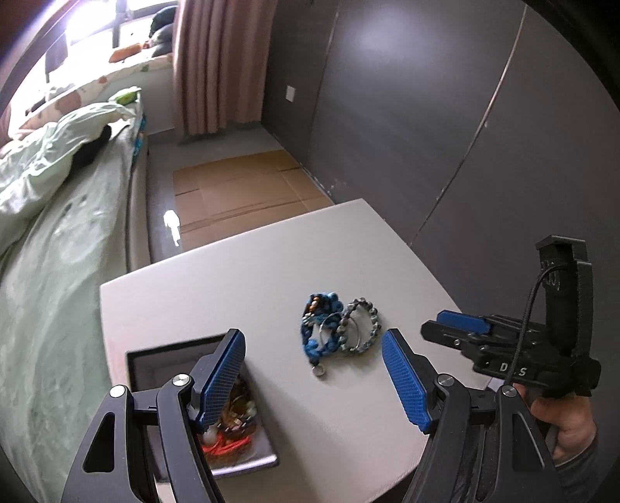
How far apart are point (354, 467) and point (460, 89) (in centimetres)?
77.7

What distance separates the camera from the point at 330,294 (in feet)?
0.88

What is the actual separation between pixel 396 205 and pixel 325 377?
69.7 centimetres

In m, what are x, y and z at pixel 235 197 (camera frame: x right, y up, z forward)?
(-0.343, 0.322, 1.009)

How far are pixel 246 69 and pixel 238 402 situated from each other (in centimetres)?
163.1

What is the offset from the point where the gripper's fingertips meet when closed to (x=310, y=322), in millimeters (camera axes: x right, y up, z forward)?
(-1, -21, 113)

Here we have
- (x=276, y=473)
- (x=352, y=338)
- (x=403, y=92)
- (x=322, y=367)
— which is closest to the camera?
(x=276, y=473)

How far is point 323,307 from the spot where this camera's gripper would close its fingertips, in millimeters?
127

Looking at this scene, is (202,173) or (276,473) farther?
(202,173)

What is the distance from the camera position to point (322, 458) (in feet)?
0.57

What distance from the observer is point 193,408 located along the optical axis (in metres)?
0.06

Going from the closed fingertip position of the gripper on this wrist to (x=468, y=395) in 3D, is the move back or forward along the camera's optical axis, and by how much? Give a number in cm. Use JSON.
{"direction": "back", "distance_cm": 7.0}

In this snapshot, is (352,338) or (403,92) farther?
(403,92)

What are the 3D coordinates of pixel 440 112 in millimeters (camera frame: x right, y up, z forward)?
(355, 433, 482)

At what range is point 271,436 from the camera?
7.19 inches

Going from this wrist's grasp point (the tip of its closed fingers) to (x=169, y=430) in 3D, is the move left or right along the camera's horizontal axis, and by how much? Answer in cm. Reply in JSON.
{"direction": "left", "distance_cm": 4.0}

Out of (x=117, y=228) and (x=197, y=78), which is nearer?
(x=117, y=228)

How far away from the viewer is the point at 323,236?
338 millimetres

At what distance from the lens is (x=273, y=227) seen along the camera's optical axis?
332 mm

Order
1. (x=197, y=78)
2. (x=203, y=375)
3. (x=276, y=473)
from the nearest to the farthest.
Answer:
(x=203, y=375), (x=276, y=473), (x=197, y=78)

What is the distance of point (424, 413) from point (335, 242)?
0.935ft

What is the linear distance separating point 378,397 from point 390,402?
16 millimetres

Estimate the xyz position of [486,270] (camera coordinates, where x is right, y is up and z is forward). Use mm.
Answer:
(486, -3, 535)

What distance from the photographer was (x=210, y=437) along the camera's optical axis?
156 mm

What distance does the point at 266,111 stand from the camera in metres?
1.36

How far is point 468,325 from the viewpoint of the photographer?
0.20m

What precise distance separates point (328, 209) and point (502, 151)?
1.534ft
